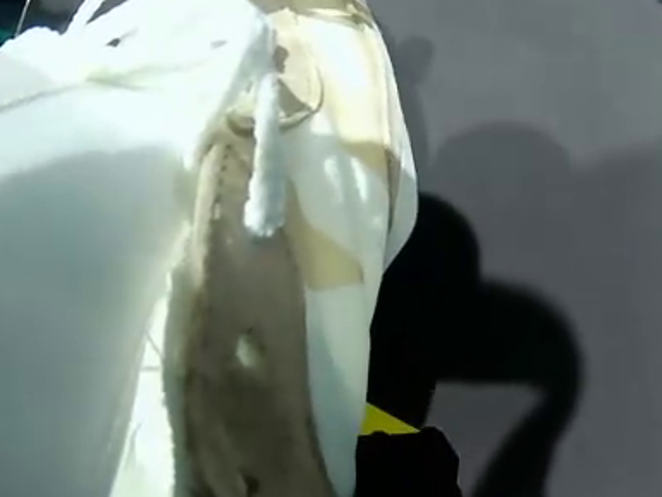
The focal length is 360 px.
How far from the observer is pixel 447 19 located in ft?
0.510

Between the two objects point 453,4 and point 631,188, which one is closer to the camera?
point 631,188

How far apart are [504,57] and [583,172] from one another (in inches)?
2.67

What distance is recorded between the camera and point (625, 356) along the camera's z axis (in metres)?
0.130

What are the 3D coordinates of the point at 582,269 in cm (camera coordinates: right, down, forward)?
(11.5, 0.8, 13.9)

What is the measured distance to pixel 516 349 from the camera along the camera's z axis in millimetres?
147

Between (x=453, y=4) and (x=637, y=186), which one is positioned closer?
(x=637, y=186)

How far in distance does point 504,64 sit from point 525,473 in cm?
20.7

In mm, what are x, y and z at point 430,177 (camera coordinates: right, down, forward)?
(45, -32, 158)

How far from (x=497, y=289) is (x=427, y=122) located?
8.2cm

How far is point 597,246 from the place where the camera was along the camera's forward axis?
0.137 m

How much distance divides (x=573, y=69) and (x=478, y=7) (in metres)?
0.059

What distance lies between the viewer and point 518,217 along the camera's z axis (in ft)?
0.485

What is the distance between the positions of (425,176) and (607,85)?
0.115 metres

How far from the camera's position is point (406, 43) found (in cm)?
16.1

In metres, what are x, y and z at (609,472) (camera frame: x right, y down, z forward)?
(0.154, 0.120, 0.127)

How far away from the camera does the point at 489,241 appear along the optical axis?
0.151 m

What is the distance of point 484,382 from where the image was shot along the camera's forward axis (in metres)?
0.150

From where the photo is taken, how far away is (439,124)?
157 mm

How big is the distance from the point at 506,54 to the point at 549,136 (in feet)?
0.154
